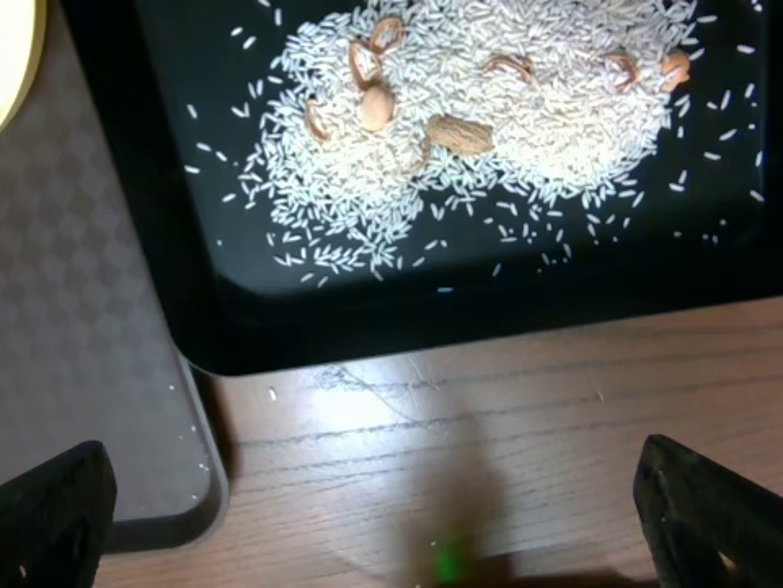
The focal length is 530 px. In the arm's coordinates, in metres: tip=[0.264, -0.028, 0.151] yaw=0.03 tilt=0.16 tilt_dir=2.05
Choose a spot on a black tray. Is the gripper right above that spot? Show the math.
Black tray: at (255, 320)
Going straight down, the gripper lands at: (389, 269)
Offset right in the image ≈ -0.067 m
Offset up in the image ≈ -0.028 m
Image right, in the arm's axes = (cos(yaw), sin(yaw)) = (cos(0.03), sin(0.03)) = (1.000, 0.030)
Image up, in the arm's axes = (-sin(yaw), cos(yaw)) = (-0.030, 1.000)
Move = offset right × image right + offset up × image up = -0.067 × (1.000, 0.030) + (-0.028) × (-0.030, 1.000) = (-0.066, -0.030) m
Target = tip + move = (0.264, -0.028) + (-0.066, -0.030) = (0.198, -0.058) m
Length of the move = √((-0.066)² + (-0.030)²) = 0.072 m
Lined up (within 0.02 m)? 0.072 ≥ 0.02, so no
